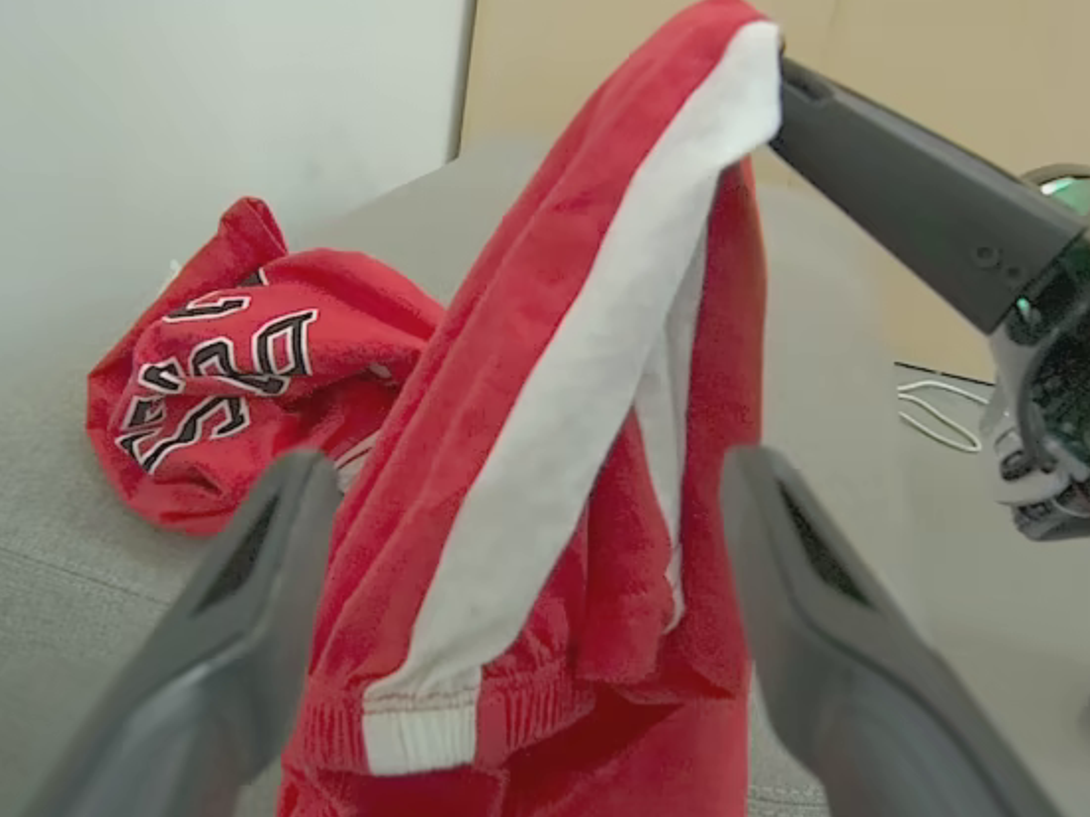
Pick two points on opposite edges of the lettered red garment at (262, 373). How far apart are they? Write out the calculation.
True span ≈ 15.3 cm
Opposite edges: (144, 515), (361, 256)
Span in pixels = √((361 − 144)² + (515 − 256)²) = 338 px
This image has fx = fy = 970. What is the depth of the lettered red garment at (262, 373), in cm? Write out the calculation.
Depth = focal length × true span / span in pixels = 970 × 15.3 / 338 = 43.9 cm
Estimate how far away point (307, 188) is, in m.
1.275
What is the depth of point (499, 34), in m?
1.579
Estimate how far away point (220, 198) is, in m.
1.092
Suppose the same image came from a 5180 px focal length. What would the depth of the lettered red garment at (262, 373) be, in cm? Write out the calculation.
Depth = focal length × true span / span in pixels = 5180 × 15.3 / 338 = 234.5 cm
